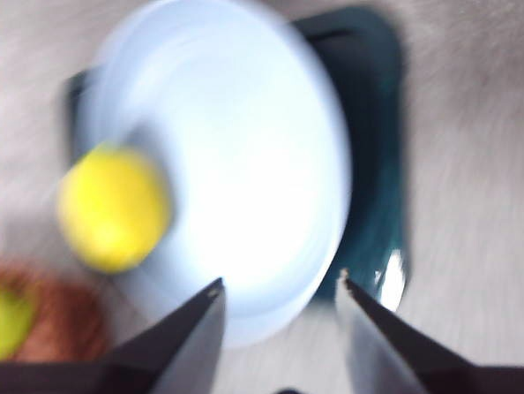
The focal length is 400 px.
Robot, how far forward along the gripper's axis is the lemon near (113,202) from your fingertips?
Answer:
12.0 cm
Do I correct left or right to get aligned with the lemon near (113,202)?
Answer:
left
